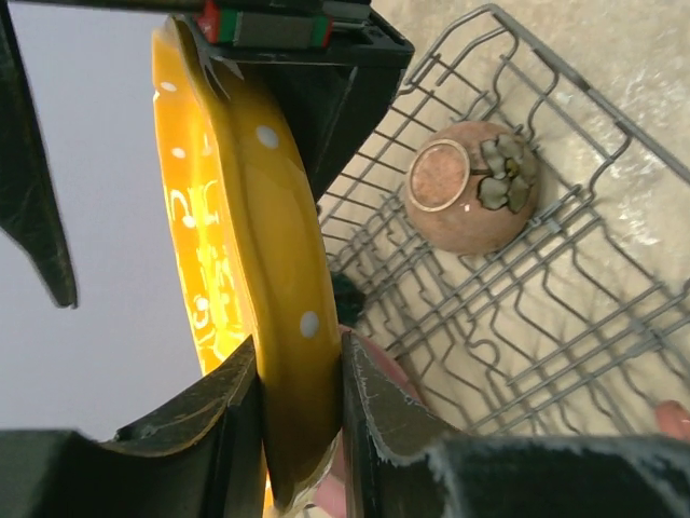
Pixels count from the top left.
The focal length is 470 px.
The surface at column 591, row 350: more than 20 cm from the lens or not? Yes
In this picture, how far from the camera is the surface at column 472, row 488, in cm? 3.1 cm
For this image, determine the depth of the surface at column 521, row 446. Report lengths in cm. 3.3 cm
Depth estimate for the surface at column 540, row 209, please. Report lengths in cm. 42.6 cm
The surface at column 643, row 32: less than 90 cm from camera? Yes
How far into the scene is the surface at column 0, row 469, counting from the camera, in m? 0.030 m
